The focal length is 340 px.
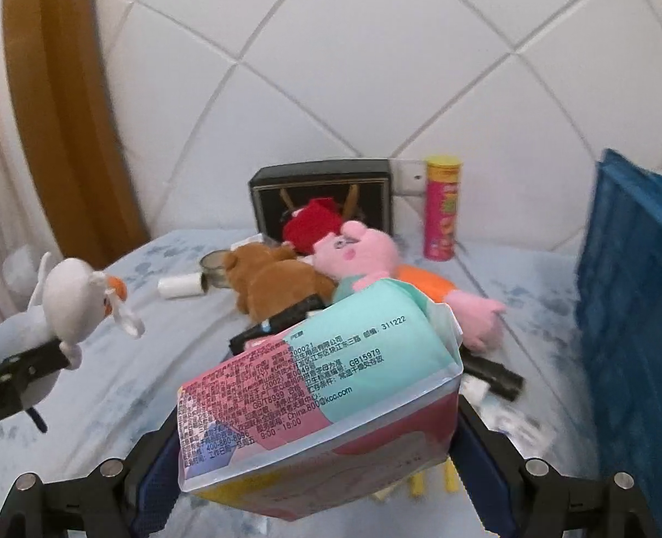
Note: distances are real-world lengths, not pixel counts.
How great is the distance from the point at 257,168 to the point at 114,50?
60.4cm

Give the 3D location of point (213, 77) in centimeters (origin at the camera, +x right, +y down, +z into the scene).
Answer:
(-27.9, -47.5, 69.4)

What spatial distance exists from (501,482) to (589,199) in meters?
0.807

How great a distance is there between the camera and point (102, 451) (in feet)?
1.133

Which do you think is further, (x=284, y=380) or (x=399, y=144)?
(x=399, y=144)

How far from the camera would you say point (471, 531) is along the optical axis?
24.5 centimetres

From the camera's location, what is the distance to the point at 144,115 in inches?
31.00

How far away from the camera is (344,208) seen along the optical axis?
645mm

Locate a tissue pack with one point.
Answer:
(321, 391)

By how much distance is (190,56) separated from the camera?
67.2 cm

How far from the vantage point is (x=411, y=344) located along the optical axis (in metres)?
0.078

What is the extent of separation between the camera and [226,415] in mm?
84

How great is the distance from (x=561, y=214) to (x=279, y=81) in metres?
0.706

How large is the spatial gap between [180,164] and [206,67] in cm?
29.0

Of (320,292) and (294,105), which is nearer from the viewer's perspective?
(320,292)

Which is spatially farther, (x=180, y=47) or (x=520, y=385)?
(x=180, y=47)

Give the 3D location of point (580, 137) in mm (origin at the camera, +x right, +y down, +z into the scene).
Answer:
(535, -301, 544)

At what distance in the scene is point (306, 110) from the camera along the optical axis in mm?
700
